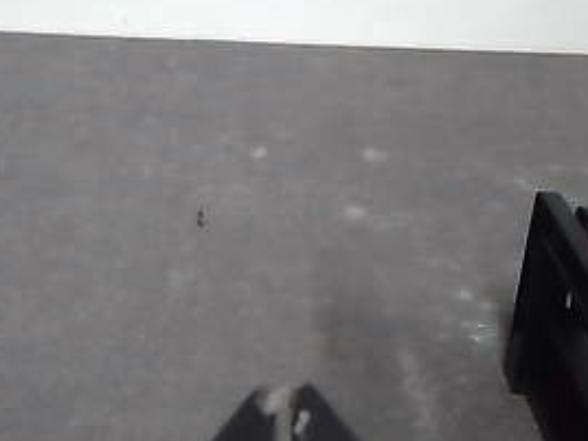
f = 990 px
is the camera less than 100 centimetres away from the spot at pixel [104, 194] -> Yes
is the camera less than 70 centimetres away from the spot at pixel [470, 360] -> Yes
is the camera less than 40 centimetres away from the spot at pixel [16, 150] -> No
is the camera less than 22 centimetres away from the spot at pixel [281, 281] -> No
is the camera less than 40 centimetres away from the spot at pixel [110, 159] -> No
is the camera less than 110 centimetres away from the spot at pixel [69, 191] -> Yes
